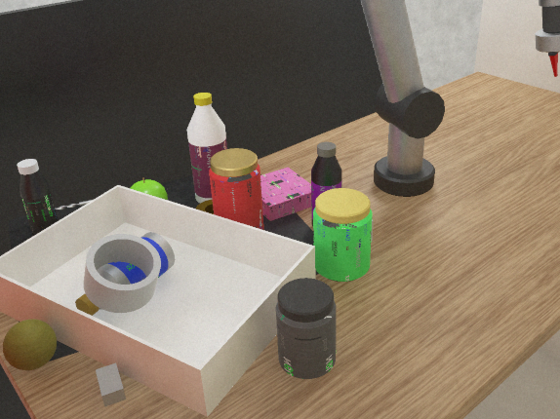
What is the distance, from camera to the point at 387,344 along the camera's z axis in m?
0.769

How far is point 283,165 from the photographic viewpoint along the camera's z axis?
3.955 ft

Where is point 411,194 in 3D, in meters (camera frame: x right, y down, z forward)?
(0.239, -0.028, 1.073)

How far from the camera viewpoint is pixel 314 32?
1.645m

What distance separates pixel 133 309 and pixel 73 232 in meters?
0.232

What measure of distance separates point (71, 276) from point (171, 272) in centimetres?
15.3

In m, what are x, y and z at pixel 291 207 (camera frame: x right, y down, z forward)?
(0.020, -0.004, 1.037)

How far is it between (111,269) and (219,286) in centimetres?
15.6

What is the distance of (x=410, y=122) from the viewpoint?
1001 mm

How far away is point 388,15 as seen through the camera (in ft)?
2.960

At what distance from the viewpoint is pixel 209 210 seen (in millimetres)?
1051

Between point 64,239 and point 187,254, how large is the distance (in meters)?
0.192

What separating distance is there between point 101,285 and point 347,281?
1.143 ft

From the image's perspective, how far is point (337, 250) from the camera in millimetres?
845

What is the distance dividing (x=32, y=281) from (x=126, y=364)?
0.860 ft

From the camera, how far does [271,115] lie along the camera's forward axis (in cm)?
166.4

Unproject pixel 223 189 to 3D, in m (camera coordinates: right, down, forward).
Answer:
(-0.085, -0.030, 0.895)

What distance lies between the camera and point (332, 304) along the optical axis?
686mm
